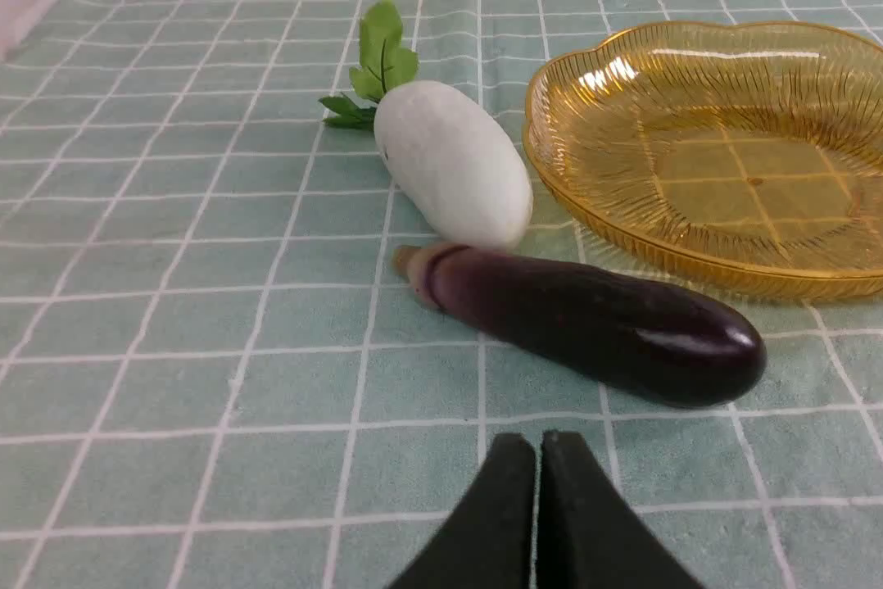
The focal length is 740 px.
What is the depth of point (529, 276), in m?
0.28
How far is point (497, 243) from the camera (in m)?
0.31
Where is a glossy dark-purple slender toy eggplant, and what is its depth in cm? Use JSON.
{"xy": [648, 337], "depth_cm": 25.1}
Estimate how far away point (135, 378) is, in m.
0.28
